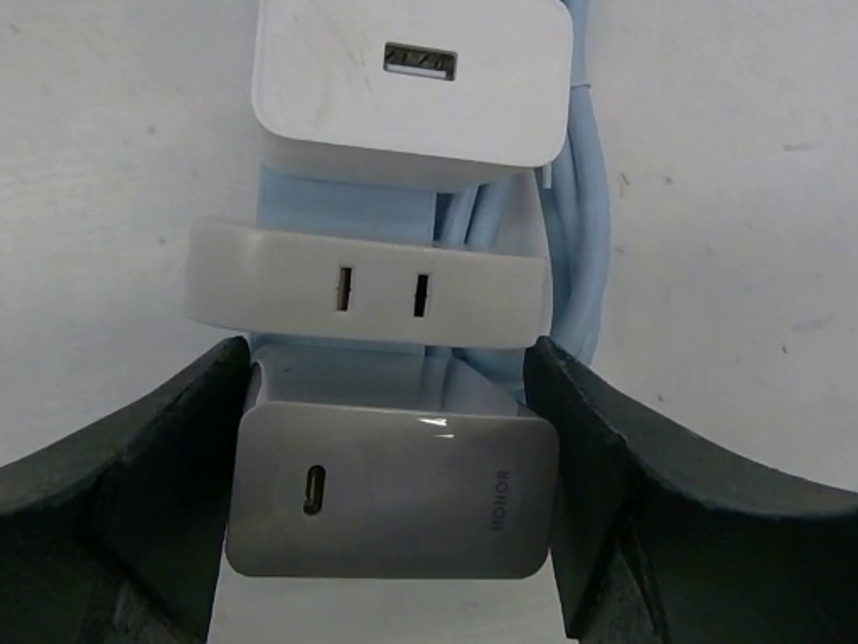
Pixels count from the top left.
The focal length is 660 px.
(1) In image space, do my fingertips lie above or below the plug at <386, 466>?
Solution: The fingertips appear above the plug at <386, 466> in the picture.
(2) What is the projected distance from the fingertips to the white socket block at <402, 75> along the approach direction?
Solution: I'd say 1.4 cm.
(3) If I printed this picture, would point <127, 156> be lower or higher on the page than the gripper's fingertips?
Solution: Point <127, 156> is higher in the picture.
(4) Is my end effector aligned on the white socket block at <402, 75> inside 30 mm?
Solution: no
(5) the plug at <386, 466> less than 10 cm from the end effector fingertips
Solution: yes
